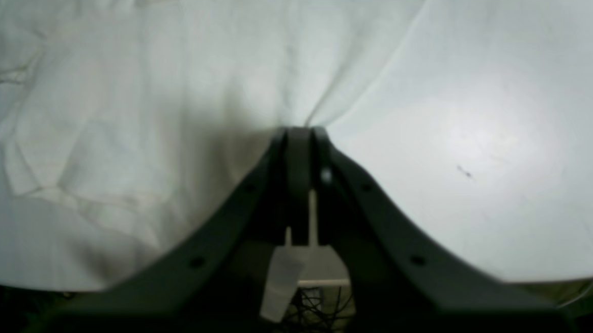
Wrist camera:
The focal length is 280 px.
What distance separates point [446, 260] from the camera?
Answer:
Roughly 2.3 in.
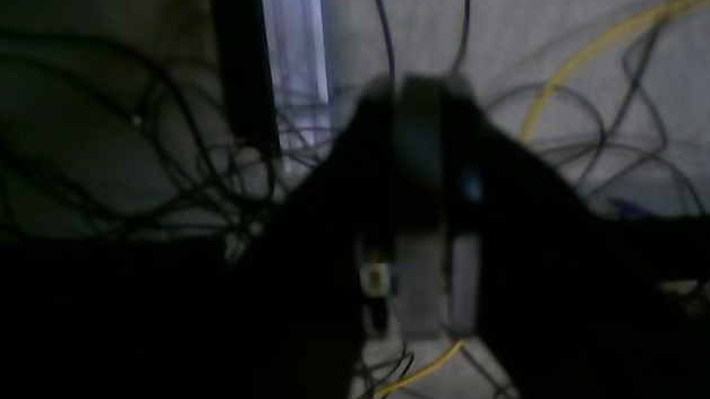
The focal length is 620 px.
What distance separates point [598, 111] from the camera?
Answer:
Roughly 25.9 in.
